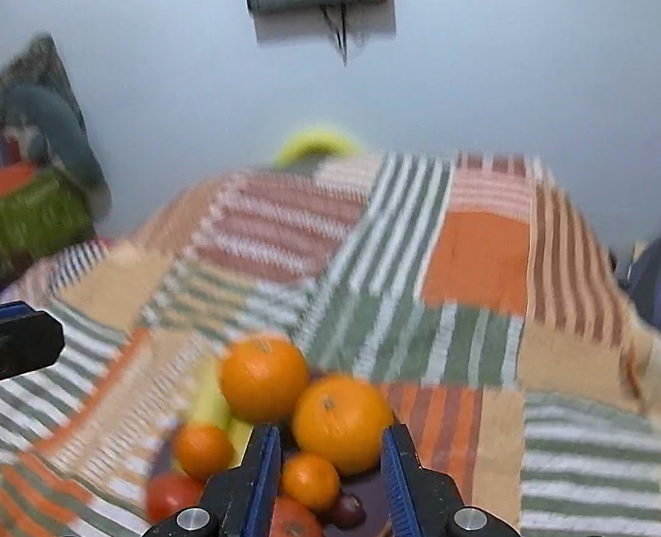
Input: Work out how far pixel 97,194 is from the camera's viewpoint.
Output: about 158.4 centimetres
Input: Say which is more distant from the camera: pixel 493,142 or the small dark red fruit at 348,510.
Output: pixel 493,142
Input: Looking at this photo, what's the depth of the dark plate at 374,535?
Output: about 21.6 centimetres
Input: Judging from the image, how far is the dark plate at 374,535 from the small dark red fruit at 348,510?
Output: about 2.3 centimetres
